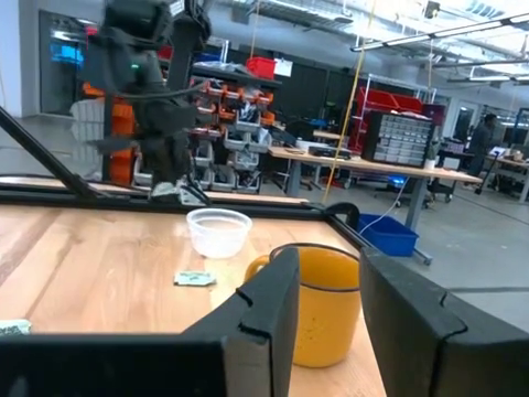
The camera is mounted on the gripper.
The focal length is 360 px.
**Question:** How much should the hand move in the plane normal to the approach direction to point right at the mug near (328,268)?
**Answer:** 0.032 metres to the right, 0.170 metres down.

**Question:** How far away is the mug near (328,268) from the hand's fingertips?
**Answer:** Approximately 0.324 metres.

